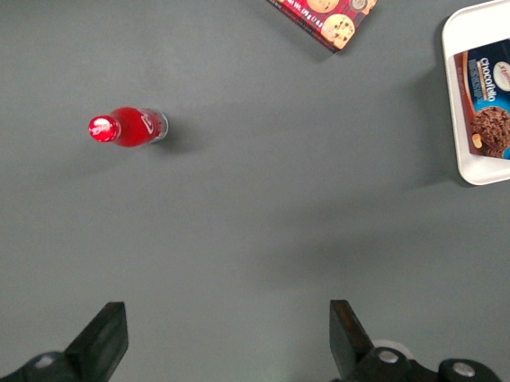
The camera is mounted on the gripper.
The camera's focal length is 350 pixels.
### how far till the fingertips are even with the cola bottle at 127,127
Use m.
Approx. 0.225m.

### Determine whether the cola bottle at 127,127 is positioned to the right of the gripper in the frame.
no

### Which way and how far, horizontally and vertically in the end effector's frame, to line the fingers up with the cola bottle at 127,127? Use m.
0.118m to the left / 0.083m up.

